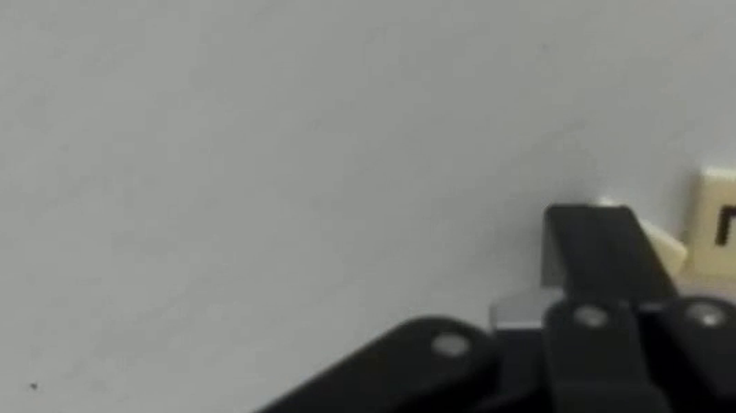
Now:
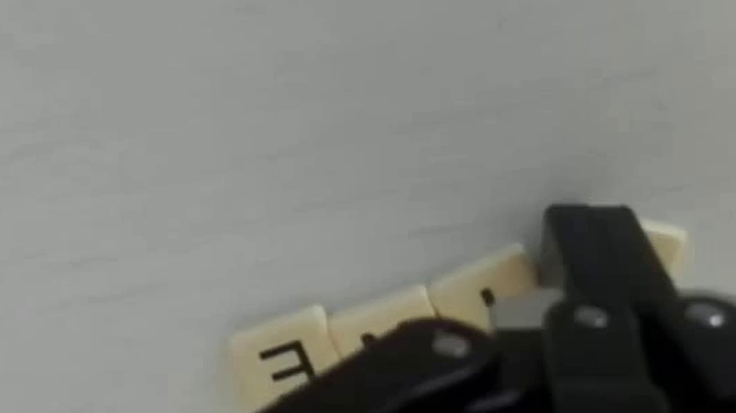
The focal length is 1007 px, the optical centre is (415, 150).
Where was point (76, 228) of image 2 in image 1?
[240, 381]
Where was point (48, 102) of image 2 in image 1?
[173, 278]
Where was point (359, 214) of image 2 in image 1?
[485, 272]
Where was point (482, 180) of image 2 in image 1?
[585, 196]
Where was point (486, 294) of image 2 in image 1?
hidden
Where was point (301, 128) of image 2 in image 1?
[400, 214]
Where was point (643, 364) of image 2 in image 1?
on the gripper
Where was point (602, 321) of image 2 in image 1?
on the gripper
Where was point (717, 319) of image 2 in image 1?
on the gripper
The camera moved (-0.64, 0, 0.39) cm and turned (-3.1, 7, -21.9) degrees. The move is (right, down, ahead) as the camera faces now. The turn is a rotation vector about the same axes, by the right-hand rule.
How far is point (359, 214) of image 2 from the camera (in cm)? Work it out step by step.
In image 1: (485, 272)
Lens distortion: small
Corrected for the turn = (485, 272) rotated by (3.1, -7, 21.9) degrees = (325, 212)
Disparity in x = 325 - 359 = -34 px
Pixels from centre = 325 - 415 = -90 px
Depth = (focal length * move right - pixels from centre * move ahead) / disparity = (1007 * (-0.64) - (-90) * 0.39) / (-34) = (-644.48 - (-35.1)) / (-34) = -609.38 / (-34) = 17.9 cm
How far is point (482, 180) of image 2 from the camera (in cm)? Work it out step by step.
In image 1: (585, 196)
Lens distortion: small
Corrected for the turn = (585, 196) rotated by (3.1, -7, 21.9) degrees = (444, 179)
Disparity in x = 444 - 482 = -38 px
Pixels from centre = 444 - 415 = 29 px
Depth = (focal length * move right - pixels from centre * move ahead) / disparity = (1007 * (-0.64) - 29 * 0.39) / (-38) = (-644.48 - 11.31) / (-38) = -655.79 / (-38) = 17.3 cm
